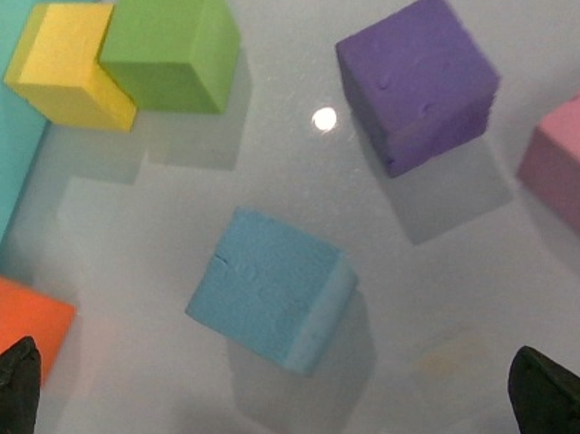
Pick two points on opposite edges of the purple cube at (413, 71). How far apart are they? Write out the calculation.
True span ~ 7.9 cm
Edge pixels: (386, 19), (454, 147)
Apparent span = sqrt((454 - 386)**2 + (147 - 19)**2) = 145 px
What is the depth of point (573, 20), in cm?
32.4
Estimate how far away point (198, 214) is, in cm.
35.9
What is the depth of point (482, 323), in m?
0.290
